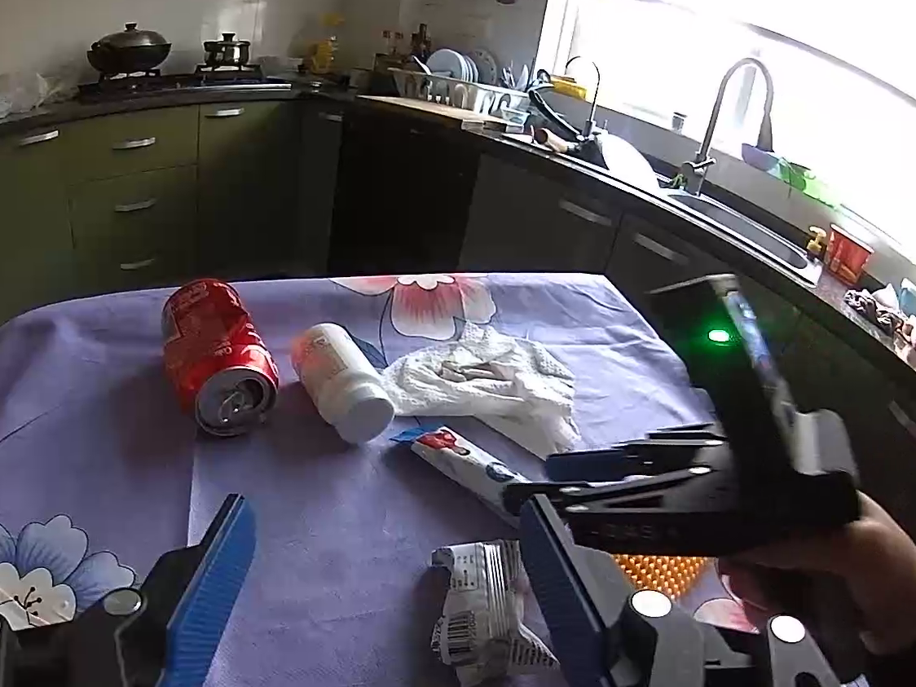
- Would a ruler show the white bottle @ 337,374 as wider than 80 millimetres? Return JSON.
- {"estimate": false}
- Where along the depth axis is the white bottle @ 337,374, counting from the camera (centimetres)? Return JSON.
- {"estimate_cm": 31.8}
